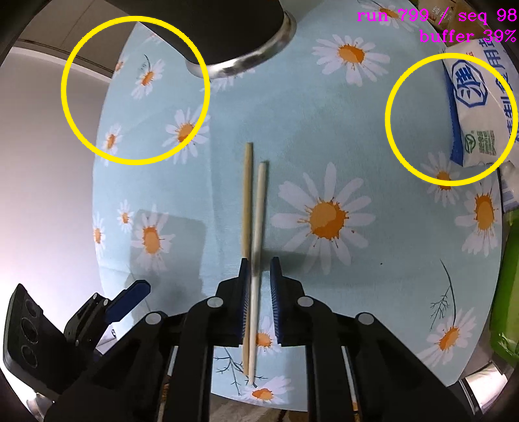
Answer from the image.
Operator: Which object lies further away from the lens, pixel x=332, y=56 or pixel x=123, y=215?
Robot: pixel x=123, y=215
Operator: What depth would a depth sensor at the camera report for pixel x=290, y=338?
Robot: ~6.4 centimetres
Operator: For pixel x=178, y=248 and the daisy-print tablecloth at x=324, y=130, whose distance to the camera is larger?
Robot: pixel x=178, y=248
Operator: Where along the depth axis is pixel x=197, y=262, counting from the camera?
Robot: ~15.2 centimetres
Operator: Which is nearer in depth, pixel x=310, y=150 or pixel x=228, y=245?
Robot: pixel x=310, y=150
